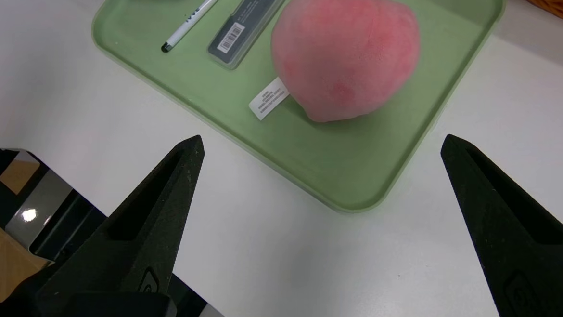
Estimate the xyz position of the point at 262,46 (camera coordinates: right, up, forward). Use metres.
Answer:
(-0.019, 0.118, 0.333)

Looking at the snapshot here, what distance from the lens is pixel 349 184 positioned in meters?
0.291

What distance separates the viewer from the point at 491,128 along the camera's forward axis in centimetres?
27.7

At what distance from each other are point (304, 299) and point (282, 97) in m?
0.189

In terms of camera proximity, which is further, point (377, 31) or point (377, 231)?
point (377, 231)

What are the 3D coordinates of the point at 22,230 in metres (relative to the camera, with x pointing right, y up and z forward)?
(-0.375, -0.104, 0.464)

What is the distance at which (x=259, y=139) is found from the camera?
315mm

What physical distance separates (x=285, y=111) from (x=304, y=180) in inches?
2.87

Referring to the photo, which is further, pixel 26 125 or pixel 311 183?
pixel 26 125

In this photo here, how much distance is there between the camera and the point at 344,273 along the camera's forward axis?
0.919 ft

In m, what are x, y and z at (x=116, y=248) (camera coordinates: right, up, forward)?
(-0.037, -0.020, 0.072)

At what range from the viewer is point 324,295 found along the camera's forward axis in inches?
11.04

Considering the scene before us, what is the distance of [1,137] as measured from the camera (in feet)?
1.242

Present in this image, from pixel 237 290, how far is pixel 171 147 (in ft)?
0.527

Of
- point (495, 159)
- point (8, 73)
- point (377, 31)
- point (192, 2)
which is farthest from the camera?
point (8, 73)

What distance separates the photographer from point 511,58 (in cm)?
28.5

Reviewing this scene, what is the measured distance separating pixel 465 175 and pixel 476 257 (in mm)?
211

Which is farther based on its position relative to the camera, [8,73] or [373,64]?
[8,73]

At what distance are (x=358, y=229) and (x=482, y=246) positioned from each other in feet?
0.656

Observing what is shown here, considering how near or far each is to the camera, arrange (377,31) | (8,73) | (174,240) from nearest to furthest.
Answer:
(174,240) → (377,31) → (8,73)

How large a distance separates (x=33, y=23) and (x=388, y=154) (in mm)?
455

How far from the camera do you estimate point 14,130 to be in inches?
14.84

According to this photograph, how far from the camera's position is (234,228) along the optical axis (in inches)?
12.09
